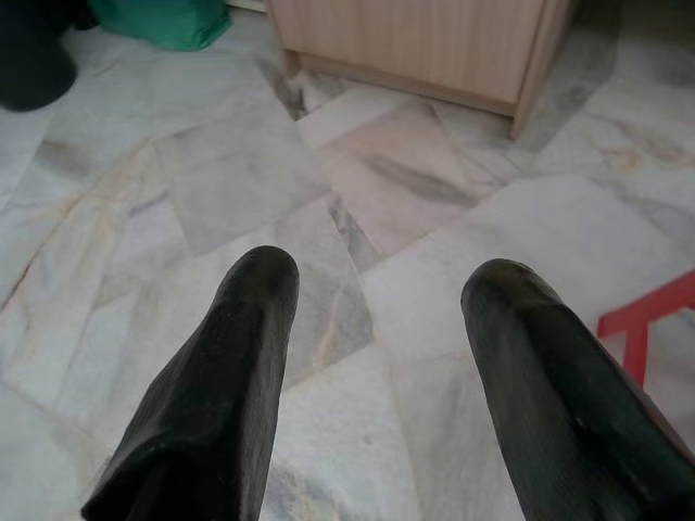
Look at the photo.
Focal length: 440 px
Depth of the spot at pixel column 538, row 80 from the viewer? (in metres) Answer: 0.83
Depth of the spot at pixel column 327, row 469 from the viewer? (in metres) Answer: 0.66
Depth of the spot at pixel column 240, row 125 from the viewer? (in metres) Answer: 1.03
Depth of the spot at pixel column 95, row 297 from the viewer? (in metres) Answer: 0.86
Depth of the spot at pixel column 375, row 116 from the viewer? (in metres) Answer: 0.99
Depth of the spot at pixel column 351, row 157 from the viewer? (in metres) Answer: 0.94
